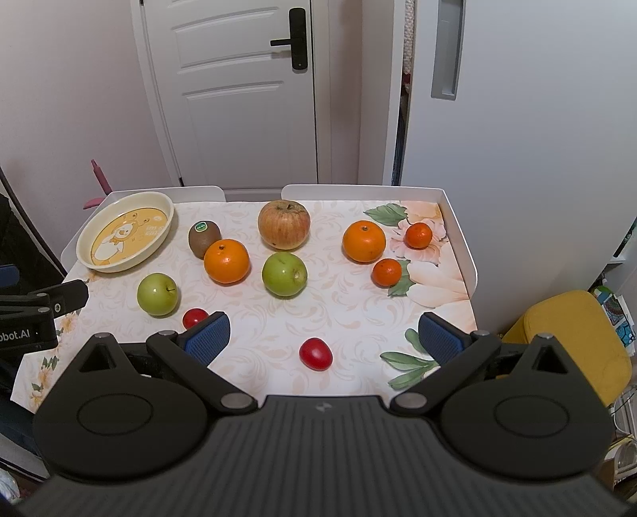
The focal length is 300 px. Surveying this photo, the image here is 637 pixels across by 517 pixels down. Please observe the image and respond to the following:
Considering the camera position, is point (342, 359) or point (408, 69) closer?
point (342, 359)

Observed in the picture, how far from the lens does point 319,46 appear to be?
3.304 feet

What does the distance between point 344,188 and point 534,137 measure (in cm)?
40.3

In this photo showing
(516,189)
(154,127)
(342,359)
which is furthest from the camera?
(154,127)

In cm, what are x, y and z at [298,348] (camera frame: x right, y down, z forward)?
(-2.6, 11.3, 31.1)

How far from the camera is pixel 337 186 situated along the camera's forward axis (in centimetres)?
47.9

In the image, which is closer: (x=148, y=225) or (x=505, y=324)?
(x=148, y=225)

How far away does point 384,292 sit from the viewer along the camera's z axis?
365mm

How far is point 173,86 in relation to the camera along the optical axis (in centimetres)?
112.6

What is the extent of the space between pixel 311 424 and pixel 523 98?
0.589m

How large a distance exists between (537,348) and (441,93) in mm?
473

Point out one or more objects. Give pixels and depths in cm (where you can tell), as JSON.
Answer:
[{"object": "red tomato", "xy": [315, 353], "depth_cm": 28.5}, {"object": "kiwi", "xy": [204, 239], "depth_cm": 40.0}, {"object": "green apple", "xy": [284, 275], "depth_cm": 33.9}, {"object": "big yellow-red apple", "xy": [284, 225], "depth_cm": 38.3}, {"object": "yellow seat", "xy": [565, 338]}]

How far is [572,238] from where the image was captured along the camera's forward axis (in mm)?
614

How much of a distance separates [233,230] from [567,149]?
27.21 inches

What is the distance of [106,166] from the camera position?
95.0 centimetres

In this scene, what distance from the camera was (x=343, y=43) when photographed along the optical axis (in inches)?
39.03

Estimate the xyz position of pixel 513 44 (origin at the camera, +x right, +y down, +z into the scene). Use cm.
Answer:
(32.1, -33.8, 33.1)

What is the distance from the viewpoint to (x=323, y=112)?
48.00 inches
